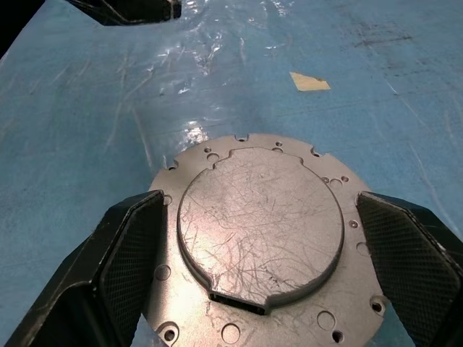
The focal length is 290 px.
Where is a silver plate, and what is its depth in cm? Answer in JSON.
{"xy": [265, 238], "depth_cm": 8.6}
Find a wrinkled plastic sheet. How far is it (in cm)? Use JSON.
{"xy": [103, 103], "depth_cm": 21.7}
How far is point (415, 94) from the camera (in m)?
0.209
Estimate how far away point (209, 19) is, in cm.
30.7
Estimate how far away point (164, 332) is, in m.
0.073
